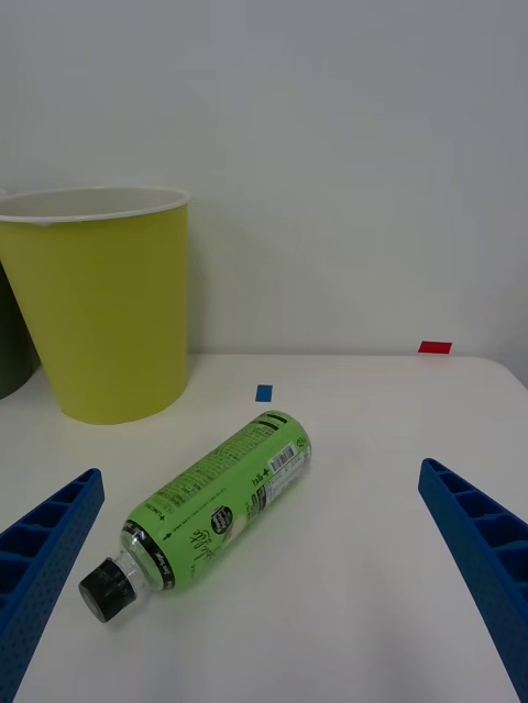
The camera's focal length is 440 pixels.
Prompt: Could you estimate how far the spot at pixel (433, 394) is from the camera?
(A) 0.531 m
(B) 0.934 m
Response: A

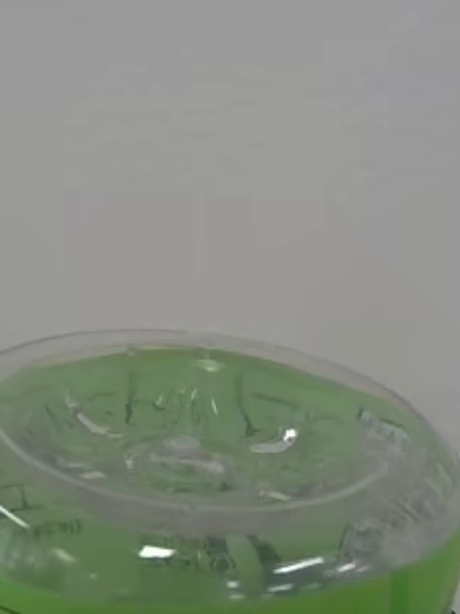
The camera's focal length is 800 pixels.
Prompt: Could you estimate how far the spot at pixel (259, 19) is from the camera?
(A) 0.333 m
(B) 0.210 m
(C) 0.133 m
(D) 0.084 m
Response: B

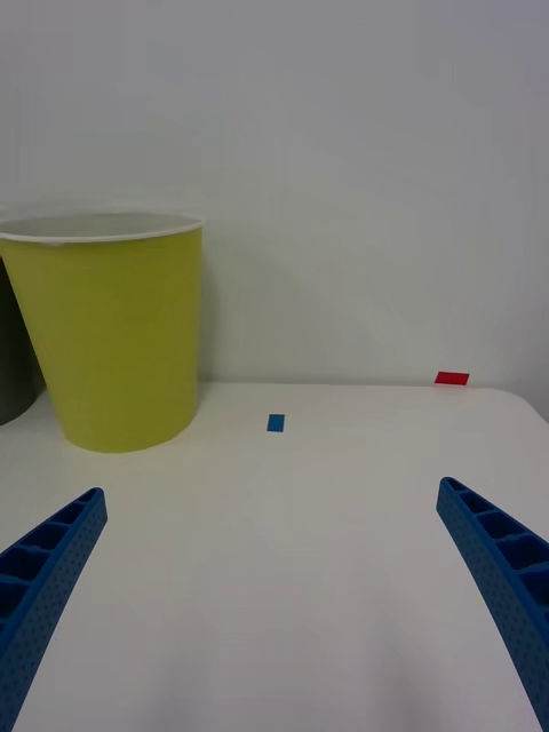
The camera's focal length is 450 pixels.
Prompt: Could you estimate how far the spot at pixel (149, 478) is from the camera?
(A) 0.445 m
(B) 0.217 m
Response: A

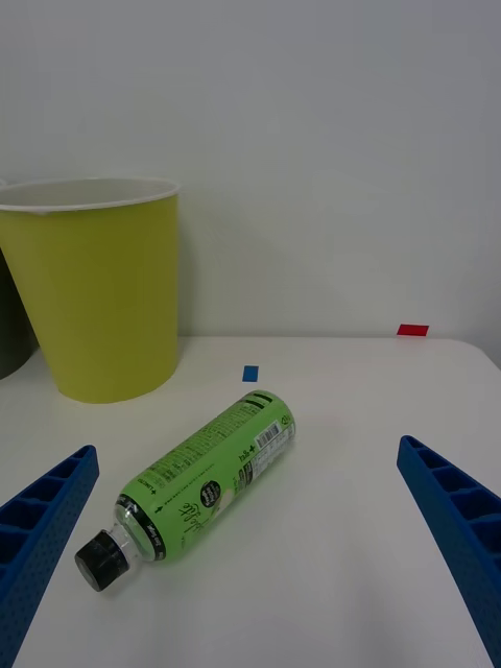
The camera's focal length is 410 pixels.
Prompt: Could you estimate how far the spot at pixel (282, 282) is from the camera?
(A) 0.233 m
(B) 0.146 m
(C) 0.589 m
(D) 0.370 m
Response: C

